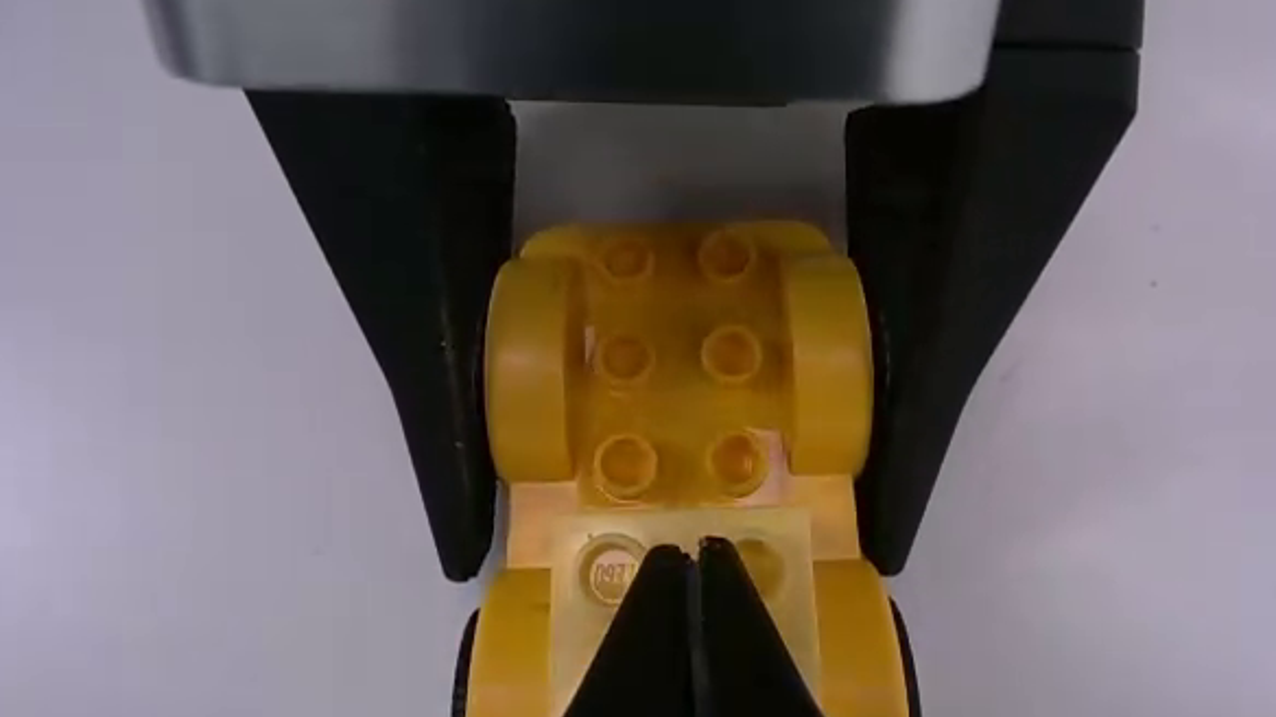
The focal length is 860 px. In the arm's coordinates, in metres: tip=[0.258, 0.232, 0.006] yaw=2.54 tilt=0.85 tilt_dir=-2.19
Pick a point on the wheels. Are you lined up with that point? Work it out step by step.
Wheels: at (912, 704)
Going straight down, the gripper lands at: (687, 606)
Error right in the picture ≈ 0.030 m
Error up in the picture ≈ -0.013 m
Picture right, in the arm's axes = (cos(yaw), sin(yaw)) = (cos(2.54), sin(2.54)) = (-0.824, 0.566)
Picture up, in the arm's axes = (-sin(yaw), cos(yaw)) = (-0.566, -0.824)
Move = error right × picture right + error up × picture up = 0.030 × (-0.824, 0.566) + (-0.013) × (-0.566, -0.824) = (-0.017, 0.028) m
New position = tip + move = (0.258, 0.232) + (-0.017, 0.028) = (0.241, 0.260) m
Distance to move = √((-0.017)² + 0.028²) = 0.033 m
Lined up (within 0.02 m)? 0.033 ≥ 0.02, so no
